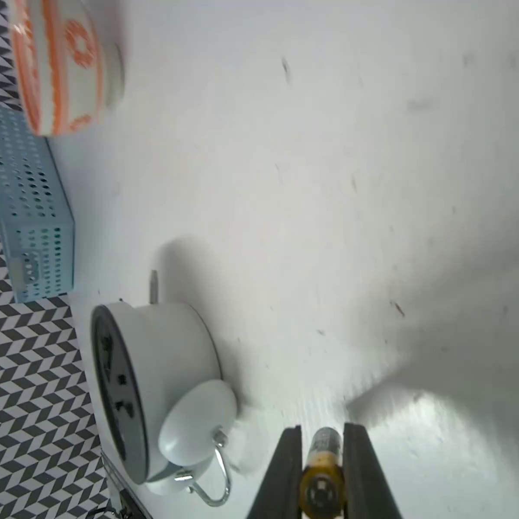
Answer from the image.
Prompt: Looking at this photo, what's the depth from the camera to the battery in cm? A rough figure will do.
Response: Approximately 7cm.

